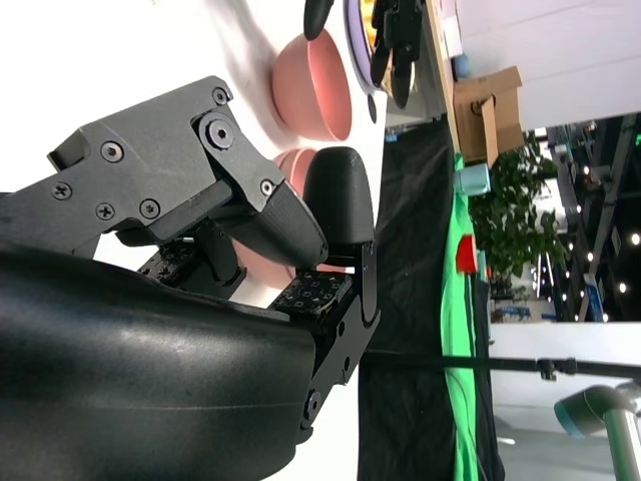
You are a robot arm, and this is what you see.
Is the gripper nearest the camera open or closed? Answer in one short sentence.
The gripper looks closed or nearly closed.
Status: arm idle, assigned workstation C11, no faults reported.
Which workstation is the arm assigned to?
Workstation C11
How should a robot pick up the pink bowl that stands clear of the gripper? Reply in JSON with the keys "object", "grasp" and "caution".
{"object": "pink bowl", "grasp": "pinch the rim with one finger inside and one outside", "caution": "use a gentle grip and avoid knocking the nearby items"}
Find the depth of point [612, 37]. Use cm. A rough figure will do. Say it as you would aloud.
one hundred seventy-two centimetres
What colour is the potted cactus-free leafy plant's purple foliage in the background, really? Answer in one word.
Green
